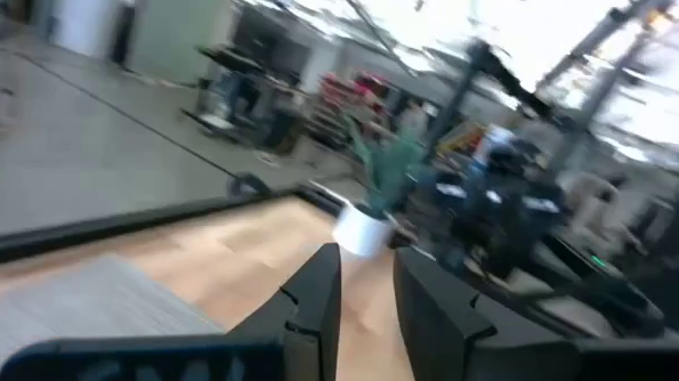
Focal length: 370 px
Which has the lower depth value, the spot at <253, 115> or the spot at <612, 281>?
For the spot at <253, 115> versus the spot at <612, 281>, closer to the camera is the spot at <612, 281>.
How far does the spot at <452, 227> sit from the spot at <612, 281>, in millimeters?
A string stretched from the spot at <612, 281> to the spot at <452, 227> would measure 366 mm.
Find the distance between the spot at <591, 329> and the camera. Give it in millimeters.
The spot at <591, 329> lies at roughly 692 mm from the camera.
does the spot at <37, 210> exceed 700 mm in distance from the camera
yes
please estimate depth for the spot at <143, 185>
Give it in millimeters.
In this image, the depth of the spot at <143, 185> is roughly 2292 mm.
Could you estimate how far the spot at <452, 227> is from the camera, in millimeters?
Looking through the camera, the spot at <452, 227> is about 721 mm away.
